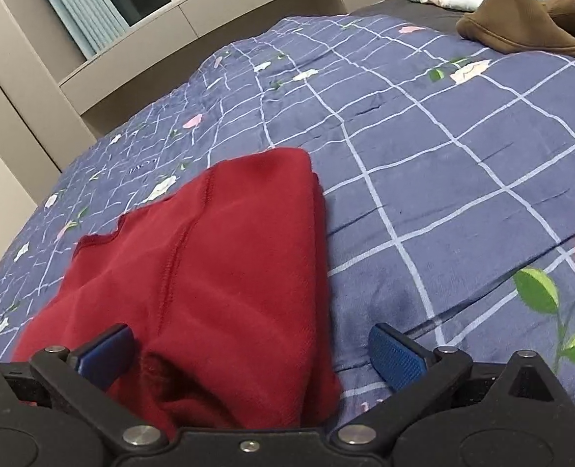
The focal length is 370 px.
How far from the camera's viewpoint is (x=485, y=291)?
133mm

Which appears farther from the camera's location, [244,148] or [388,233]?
[244,148]

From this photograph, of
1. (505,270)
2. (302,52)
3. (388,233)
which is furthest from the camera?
(302,52)

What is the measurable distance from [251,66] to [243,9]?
0.90 metres

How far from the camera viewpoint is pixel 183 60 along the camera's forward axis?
5.132 feet

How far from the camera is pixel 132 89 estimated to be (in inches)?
62.75

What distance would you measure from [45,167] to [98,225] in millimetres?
1582

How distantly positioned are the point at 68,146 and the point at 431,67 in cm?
179.3

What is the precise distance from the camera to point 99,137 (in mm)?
1629

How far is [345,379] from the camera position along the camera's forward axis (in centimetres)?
13.0

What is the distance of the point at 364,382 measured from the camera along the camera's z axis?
0.13 meters

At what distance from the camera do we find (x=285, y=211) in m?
0.16

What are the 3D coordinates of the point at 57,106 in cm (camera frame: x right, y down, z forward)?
(-110.5, -63.7, 146.0)

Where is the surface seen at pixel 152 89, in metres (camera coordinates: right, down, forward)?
(-0.645, -0.714, 1.621)

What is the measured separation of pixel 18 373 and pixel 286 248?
106 mm

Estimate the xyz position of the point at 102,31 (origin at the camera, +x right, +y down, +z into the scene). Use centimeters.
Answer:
(-100.8, -115.8, 165.6)

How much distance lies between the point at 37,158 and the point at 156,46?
2.833ft

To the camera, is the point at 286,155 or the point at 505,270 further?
the point at 286,155

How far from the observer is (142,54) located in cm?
142.8

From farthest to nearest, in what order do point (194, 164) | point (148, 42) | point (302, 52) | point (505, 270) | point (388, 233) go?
point (148, 42)
point (302, 52)
point (194, 164)
point (388, 233)
point (505, 270)

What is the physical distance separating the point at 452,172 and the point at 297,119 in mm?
203

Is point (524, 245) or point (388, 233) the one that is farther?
point (388, 233)

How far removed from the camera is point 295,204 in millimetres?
164
